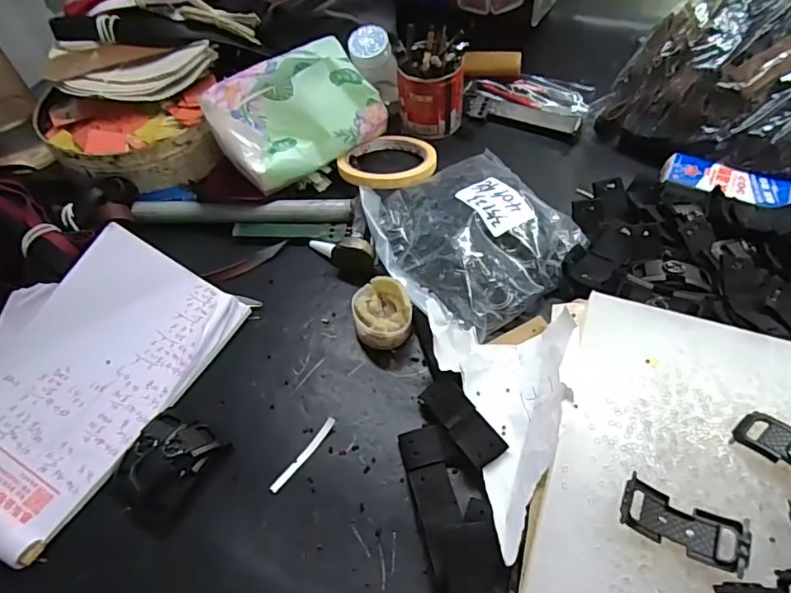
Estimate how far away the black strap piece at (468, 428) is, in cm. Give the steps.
Endpoints: (431, 383), (494, 460)
Actual size ≈ 6.6 cm
Size in pixels = sqrt((494 - 431)^2 + (460 - 383)^2) = 99 px
Focal length ≈ 520 px
Depth = focal length * actual size / size in pixels = 520 * 6.6 / 99 = 34.7 cm
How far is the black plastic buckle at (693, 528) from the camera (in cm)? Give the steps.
Endpoints: (622, 497), (750, 553)
Actual size ≈ 7.1 cm
Size in pixels = sqrt((750 - 622)^2 + (553 - 497)^2) = 140 px
Depth = focal length * actual size / size in pixels = 520 * 7.1 / 140 = 26.4 cm
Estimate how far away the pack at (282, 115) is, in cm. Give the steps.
Endpoints: (221, 150), (364, 78)
Actual size ≈ 14.6 cm
Size in pixels = sqrt((364 - 221)^2 + (150 - 78)^2) = 160 px
Depth = focal length * actual size / size in pixels = 520 * 14.6 / 160 = 47.5 cm
